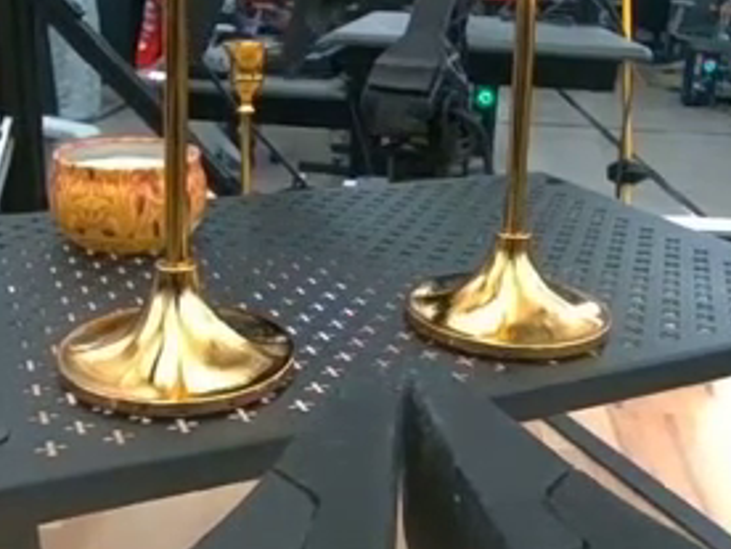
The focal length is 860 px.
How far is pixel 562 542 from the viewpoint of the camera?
2.51 inches

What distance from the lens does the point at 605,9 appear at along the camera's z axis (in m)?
1.551

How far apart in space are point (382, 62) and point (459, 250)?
0.405 metres

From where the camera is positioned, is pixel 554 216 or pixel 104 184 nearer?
pixel 104 184

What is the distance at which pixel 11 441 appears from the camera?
0.665ft

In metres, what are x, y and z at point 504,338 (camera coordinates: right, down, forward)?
(0.041, 0.019, 0.262)

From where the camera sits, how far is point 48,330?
0.868 ft

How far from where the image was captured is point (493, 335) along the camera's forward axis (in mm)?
263

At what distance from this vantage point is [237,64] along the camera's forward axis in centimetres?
55.9

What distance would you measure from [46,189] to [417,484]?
0.744 m

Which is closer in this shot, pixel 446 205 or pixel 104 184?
pixel 104 184

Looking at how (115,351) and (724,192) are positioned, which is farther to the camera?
(724,192)

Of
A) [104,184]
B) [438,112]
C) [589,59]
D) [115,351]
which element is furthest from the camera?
[589,59]

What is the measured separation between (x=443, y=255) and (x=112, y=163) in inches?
5.36

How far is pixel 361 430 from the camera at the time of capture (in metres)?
0.082

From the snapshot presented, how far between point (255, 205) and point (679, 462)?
0.266 meters

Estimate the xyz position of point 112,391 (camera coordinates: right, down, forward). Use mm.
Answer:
(-66, 30, 219)

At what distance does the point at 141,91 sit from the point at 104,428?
1.861ft

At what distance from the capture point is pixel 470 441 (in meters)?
0.083

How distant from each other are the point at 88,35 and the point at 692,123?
5.510m

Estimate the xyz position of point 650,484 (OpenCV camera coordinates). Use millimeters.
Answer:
(144, 106, 447)

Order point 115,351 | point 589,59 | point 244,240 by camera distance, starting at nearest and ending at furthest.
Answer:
point 115,351 < point 244,240 < point 589,59

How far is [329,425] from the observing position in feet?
0.272
